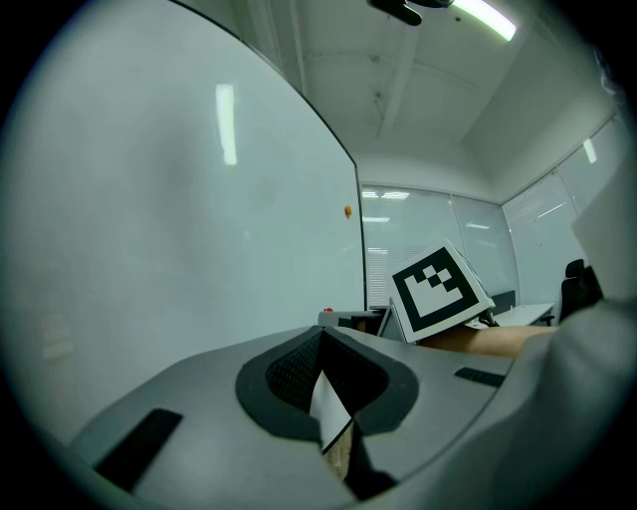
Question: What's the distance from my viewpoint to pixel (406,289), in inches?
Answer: about 4.3 in

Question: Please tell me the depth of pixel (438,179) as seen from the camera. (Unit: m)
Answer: about 1.527 m

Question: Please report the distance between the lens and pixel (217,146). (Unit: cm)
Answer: about 12.9 cm

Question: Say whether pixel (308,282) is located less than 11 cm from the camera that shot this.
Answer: nope

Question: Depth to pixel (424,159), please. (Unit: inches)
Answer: about 62.6 in

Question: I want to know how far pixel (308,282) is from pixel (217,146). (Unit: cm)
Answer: about 21.9 cm

